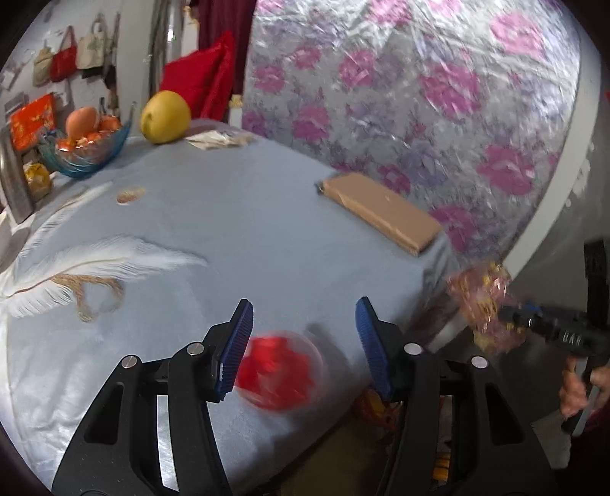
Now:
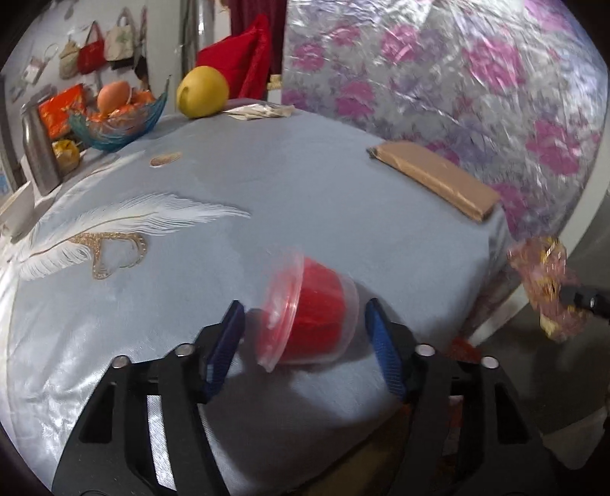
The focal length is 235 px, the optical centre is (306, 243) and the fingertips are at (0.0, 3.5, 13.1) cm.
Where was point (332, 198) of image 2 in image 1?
[277, 242]
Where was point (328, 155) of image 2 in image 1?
[278, 193]
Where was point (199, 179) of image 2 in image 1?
[162, 221]
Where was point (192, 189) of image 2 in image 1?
[156, 233]
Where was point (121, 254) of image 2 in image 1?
[101, 298]
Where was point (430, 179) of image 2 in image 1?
[372, 216]
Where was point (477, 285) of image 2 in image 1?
[408, 315]
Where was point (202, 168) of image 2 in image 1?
[165, 208]
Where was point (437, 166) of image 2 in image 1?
[381, 200]
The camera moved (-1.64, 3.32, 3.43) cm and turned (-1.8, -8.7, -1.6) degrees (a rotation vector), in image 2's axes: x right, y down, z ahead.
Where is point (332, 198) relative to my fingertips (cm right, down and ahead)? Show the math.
Same point in image 1: (277, 242)
Lens distortion: small
With the camera's turn undone = (277, 242) rotated by (1.8, 8.7, 1.6) degrees = (313, 234)
Disparity in y = 234 - 198 = 36 px
Pixels from centre = 234 - 243 = -9 px
Depth = (focal length · move down - pixels from centre · move ahead) / disparity = (235 · 3.32 - (-9) · 3.43) / 36 = (780.2 - (-30.87)) / 36 = 811.07 / 36 = 22.5 cm
Right of the camera = (x - centre x) · depth / focal length = (332 - 306) · 22.5 / 235 = 2.5 cm
Down from the camera = (y - centre y) · depth / focal length = (198 - 243) · 22.5 / 235 = -4.3 cm
Offset = (right, down, depth) - fingertips = (2.5, -4.3, 22.5) - (0.0, 3.5, 13.1) = (2.5, -7.8, 9.4) cm
Would closing now pinch that exact spot? no
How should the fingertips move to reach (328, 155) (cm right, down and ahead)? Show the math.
Same point in image 1: (278, 193)
Lens distortion: too large to triangulate
Depth ≈ 28.9 cm
Right of the camera ≈ 3.0 cm
Down from the camera ≈ -11.4 cm
Offset = (right, down, depth) - fingertips = (3.0, -11.4, 28.9) - (0.0, 3.5, 13.1) = (3.0, -14.9, 15.8) cm
Would closing now pinch that exact spot? no
